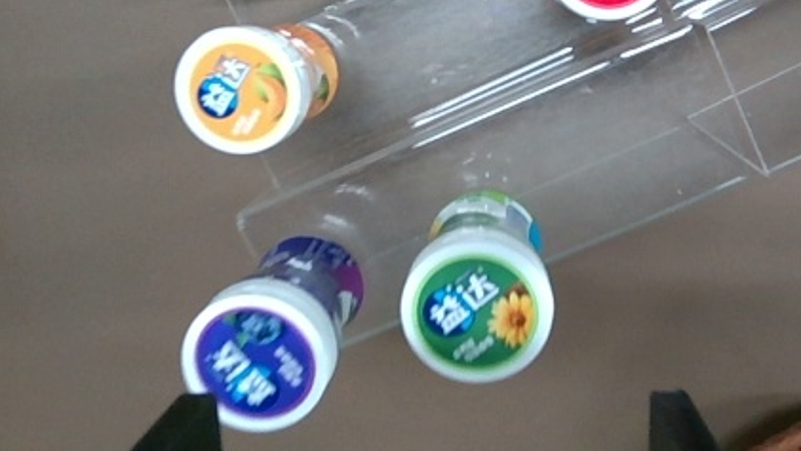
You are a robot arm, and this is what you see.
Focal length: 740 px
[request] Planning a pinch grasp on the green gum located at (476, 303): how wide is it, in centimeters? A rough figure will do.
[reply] Approximately 5cm.
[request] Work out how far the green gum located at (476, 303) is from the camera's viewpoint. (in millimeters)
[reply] Approximately 262mm.
